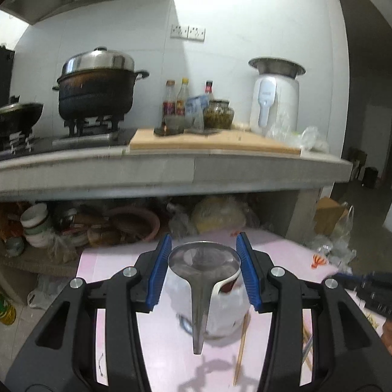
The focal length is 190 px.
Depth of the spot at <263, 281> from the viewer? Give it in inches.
2.9 inches
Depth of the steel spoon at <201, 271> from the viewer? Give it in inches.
4.2 inches
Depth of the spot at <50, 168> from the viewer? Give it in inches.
12.2 inches
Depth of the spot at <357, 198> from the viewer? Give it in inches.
91.0 inches
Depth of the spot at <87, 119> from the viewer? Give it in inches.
21.7 inches
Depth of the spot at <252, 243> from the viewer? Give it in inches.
22.5 inches
